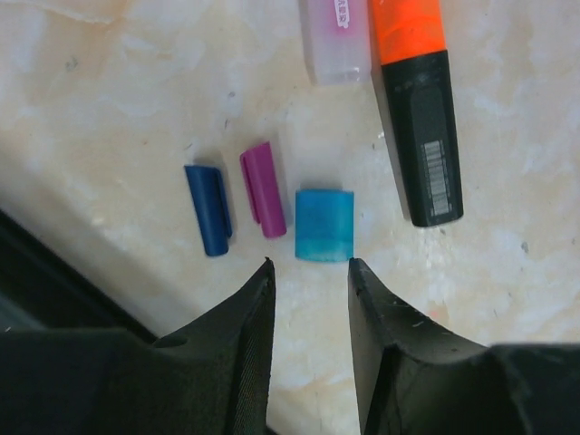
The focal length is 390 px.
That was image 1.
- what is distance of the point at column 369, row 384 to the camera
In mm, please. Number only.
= 93
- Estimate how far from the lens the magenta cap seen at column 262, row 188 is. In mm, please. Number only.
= 170
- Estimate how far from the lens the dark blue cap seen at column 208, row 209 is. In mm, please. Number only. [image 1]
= 172
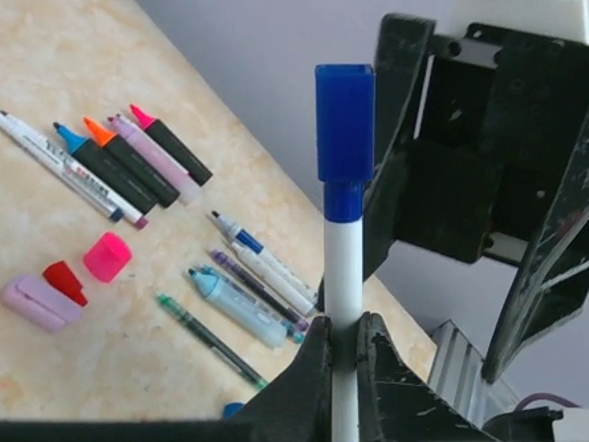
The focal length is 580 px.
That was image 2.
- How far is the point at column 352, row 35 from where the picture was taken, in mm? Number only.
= 689
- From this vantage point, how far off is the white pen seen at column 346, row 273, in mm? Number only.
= 135
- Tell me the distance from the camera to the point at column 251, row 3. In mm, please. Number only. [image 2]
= 722
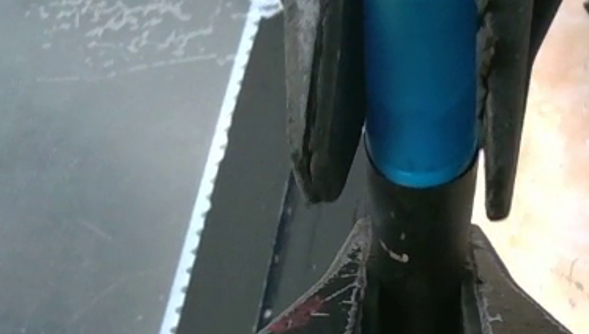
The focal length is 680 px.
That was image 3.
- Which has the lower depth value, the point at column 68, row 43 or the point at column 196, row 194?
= point at column 196, row 194
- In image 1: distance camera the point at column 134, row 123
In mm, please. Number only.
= 173
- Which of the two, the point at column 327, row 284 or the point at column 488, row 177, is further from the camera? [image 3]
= point at column 327, row 284
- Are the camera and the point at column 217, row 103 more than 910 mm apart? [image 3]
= No
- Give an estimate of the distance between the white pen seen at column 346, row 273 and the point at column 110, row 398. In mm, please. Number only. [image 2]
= 295
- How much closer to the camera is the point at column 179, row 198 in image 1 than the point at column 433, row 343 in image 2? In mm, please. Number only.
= 529
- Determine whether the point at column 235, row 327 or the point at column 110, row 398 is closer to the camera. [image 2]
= point at column 110, row 398
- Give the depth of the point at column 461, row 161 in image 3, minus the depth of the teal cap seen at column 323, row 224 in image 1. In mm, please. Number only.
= -83
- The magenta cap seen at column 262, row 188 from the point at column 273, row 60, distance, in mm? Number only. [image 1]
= 55
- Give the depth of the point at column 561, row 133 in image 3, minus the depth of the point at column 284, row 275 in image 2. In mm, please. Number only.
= -252
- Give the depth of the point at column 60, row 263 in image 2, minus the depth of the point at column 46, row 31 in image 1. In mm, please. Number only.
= 238
